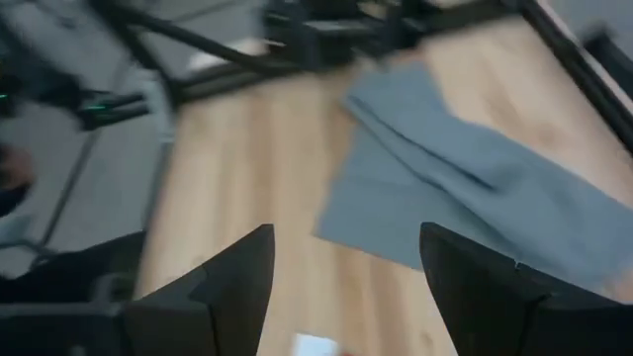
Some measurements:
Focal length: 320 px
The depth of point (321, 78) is 66 cm.
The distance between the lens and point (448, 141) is 48 cm.
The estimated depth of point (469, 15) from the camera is 62 cm.
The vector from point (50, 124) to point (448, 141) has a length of 299 cm.
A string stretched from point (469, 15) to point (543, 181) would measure 38 cm.
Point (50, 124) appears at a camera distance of 243 cm.
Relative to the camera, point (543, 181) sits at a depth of 42 cm.
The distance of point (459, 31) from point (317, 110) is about 32 cm.
